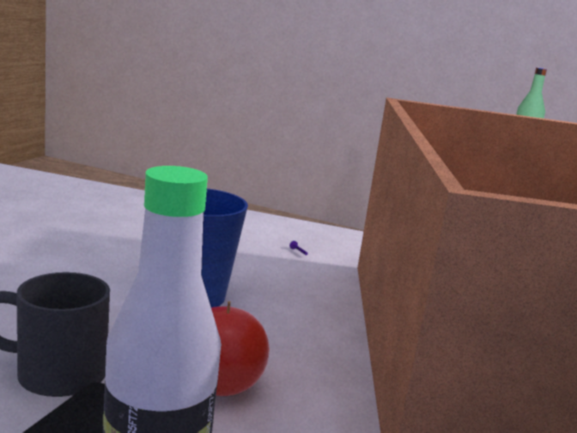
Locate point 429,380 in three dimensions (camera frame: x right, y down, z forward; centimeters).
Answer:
(9.5, 11.0, 44.3)

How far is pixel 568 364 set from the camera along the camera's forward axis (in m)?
0.435

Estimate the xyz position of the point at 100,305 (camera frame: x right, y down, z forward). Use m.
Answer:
(-0.147, 0.070, 0.521)

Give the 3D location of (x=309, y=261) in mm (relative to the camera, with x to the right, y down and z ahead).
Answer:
(27, 58, 851)

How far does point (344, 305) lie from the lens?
74.1 centimetres

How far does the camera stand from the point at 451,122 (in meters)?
0.775

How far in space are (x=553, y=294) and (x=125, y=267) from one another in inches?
19.56

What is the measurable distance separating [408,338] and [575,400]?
0.386ft

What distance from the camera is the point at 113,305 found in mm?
676

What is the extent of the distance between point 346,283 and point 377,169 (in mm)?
142

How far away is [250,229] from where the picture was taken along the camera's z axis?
0.935m

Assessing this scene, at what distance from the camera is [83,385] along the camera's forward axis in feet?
1.740

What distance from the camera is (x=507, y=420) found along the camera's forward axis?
45.1cm

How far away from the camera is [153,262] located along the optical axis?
1.070ft

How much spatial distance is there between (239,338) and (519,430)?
216 millimetres

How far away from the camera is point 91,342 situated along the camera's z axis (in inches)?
20.58
